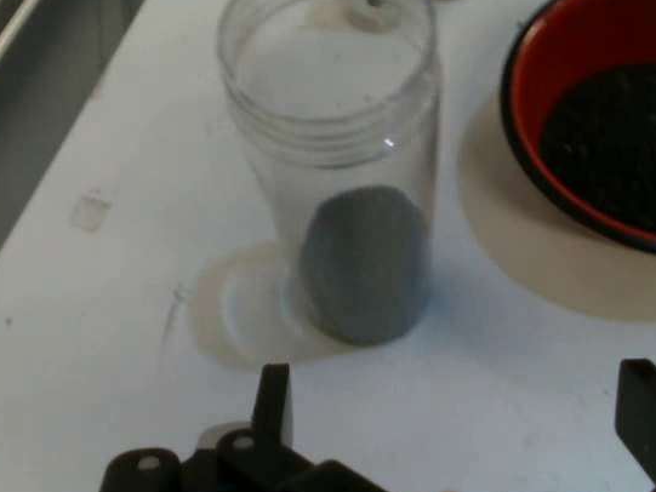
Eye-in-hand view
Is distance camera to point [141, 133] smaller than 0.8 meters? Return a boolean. true
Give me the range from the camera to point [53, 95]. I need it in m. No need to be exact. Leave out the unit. 0.71
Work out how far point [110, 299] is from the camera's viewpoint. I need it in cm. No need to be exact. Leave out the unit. 37
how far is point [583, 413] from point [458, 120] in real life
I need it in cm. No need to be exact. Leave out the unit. 17
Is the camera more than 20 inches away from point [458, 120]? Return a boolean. false
